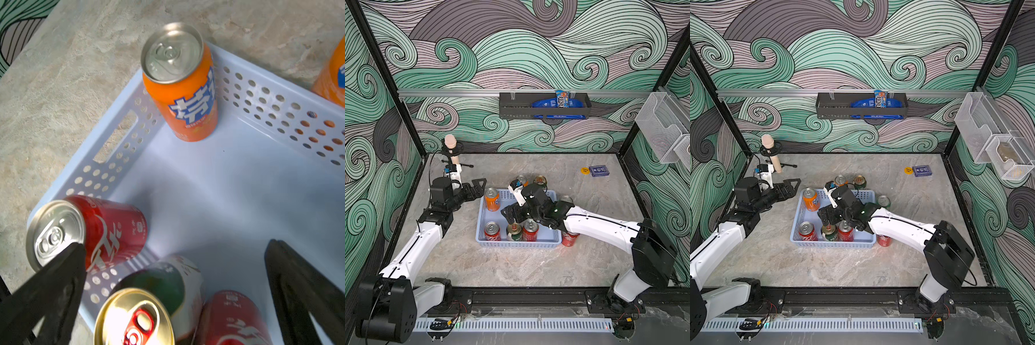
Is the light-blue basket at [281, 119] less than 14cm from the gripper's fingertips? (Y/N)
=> N
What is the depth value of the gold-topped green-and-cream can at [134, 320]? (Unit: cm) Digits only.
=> 11.6
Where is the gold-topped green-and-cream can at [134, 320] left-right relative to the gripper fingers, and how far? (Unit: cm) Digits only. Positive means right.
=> -2.3
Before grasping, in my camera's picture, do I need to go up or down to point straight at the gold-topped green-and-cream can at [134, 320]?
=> down
